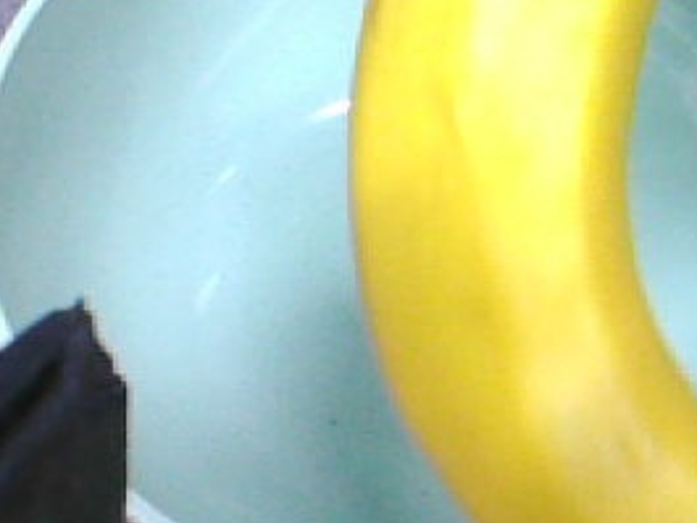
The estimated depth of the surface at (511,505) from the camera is 186 millimeters.
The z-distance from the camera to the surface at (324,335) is 337 millimeters.
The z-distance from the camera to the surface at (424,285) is 179 millimeters.
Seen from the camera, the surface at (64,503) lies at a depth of 104 millimeters.
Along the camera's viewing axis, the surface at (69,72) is 286 millimeters out.
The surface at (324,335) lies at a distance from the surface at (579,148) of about 173 millimeters.
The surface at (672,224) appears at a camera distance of 331 millimeters.
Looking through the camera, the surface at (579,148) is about 171 millimeters away.
